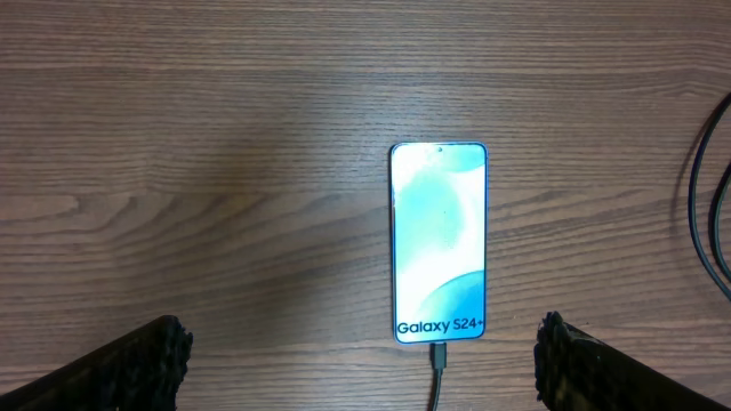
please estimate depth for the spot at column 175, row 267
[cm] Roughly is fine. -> Roughly 28 cm from the viewpoint.
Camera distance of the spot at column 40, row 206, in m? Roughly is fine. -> 0.26 m, roughly.
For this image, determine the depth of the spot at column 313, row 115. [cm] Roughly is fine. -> I'd estimate 28 cm.
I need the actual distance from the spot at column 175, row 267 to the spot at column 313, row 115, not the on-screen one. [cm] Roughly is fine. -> Just about 15 cm.
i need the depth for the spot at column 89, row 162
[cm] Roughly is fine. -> Depth: 26 cm.
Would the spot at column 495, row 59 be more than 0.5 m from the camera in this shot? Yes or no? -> No
